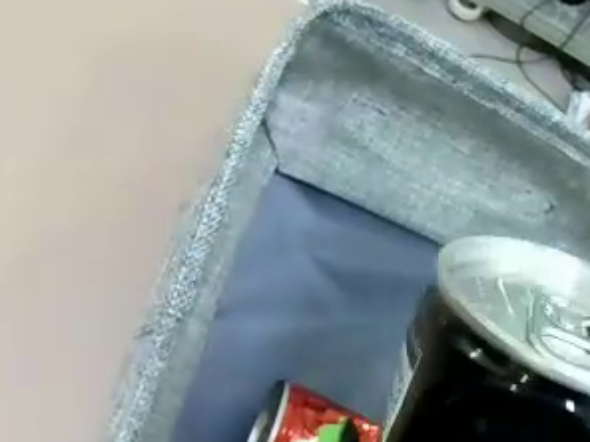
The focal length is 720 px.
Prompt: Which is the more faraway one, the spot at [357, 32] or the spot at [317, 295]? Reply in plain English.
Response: The spot at [317, 295] is farther.

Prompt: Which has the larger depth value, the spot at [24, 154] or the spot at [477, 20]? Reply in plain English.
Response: the spot at [477, 20]

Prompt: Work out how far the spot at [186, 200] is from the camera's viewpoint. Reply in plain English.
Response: The spot at [186, 200] sits about 0.365 m away.

